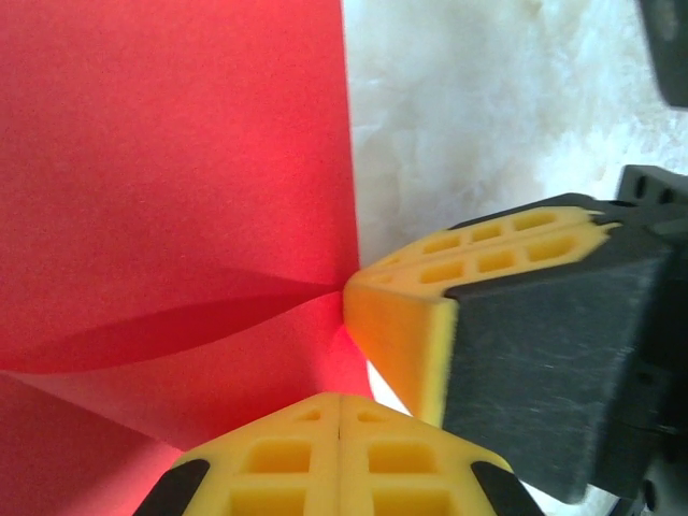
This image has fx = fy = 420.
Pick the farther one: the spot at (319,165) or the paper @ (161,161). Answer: Probably the spot at (319,165).
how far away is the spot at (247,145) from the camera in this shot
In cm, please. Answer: Around 9.8 cm.
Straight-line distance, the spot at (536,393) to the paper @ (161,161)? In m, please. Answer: Somewhere around 0.088 m.
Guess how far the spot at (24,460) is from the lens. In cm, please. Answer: The depth is 7.7 cm.
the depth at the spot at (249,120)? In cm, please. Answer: Approximately 9.8 cm.
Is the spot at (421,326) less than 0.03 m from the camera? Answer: no
